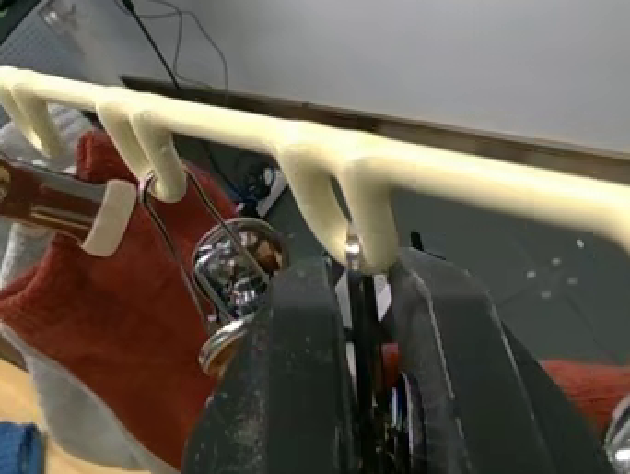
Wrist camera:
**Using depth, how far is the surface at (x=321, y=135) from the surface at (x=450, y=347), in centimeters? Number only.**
3.2

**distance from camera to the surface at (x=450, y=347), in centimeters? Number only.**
7.3

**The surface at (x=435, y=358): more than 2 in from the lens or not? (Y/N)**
Y

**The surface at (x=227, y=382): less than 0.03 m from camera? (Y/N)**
N

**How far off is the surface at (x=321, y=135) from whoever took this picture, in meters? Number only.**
0.090

